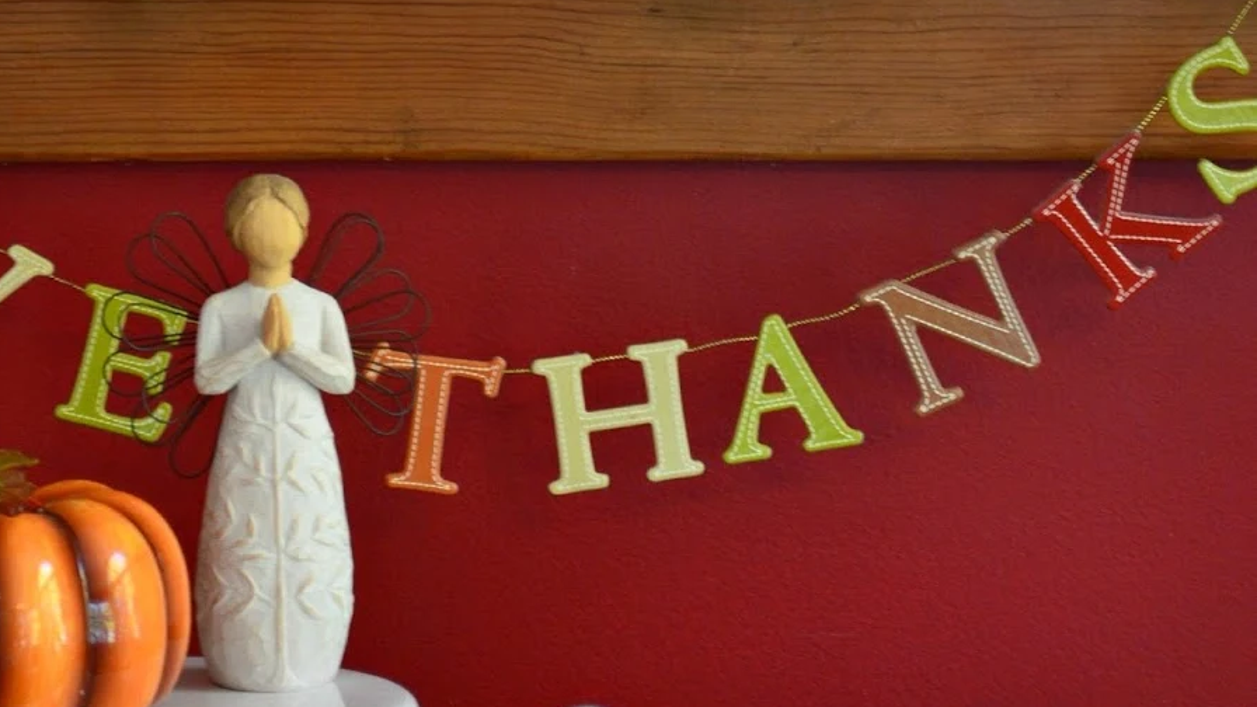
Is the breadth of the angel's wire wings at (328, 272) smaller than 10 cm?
Yes
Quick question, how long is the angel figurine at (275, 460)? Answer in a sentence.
It measures roughly 13.2 cm.
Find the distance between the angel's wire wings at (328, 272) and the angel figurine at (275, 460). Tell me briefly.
Estimated: 10.7 cm.
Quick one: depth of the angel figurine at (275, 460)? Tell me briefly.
98.5 cm from the camera.
